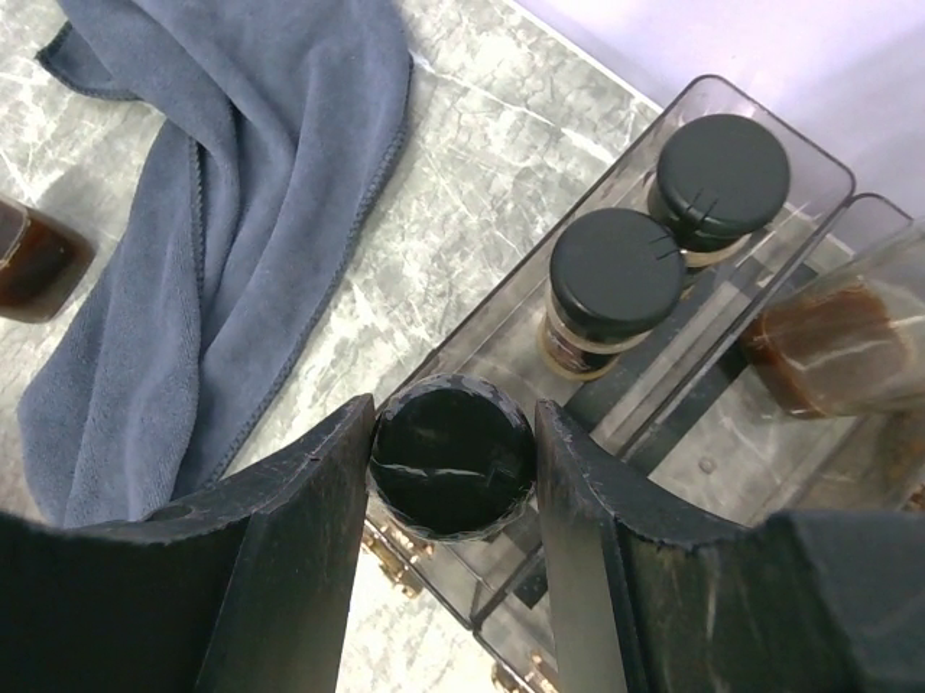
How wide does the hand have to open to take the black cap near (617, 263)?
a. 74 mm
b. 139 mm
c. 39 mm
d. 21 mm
c. 39 mm

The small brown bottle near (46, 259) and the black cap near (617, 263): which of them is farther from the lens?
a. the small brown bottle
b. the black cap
a. the small brown bottle

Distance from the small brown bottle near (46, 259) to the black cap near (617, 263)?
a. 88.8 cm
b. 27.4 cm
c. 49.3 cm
b. 27.4 cm

